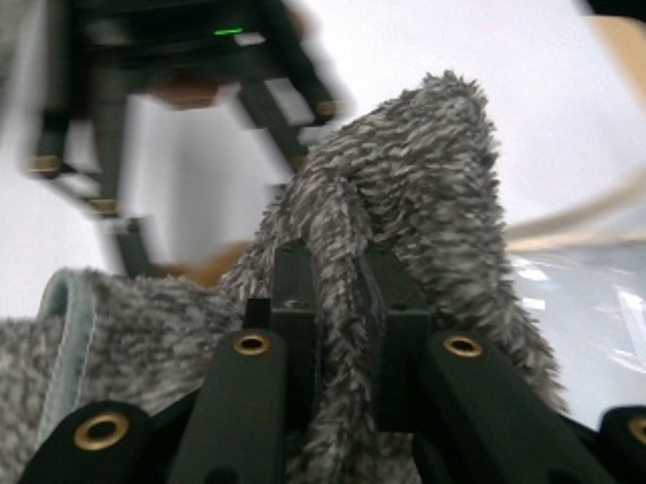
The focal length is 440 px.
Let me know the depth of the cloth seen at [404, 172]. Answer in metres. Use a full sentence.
The range from the camera to the cloth seen at [404, 172] is 0.095m.
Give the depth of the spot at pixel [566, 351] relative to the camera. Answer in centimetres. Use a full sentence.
From the lens, the spot at pixel [566, 351] is about 26.9cm away.
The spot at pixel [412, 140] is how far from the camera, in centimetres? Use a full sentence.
From the viewpoint of this photo, the spot at pixel [412, 140] is 9.5cm away.
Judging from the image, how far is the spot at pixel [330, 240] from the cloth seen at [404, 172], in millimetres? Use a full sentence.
The 3D distance between the spot at pixel [330, 240] and the cloth seen at [404, 172] comes to 22mm.
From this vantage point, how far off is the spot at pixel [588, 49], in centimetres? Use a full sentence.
The distance from the camera to the spot at pixel [588, 49] is 42.9cm.
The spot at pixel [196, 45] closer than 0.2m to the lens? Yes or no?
Yes
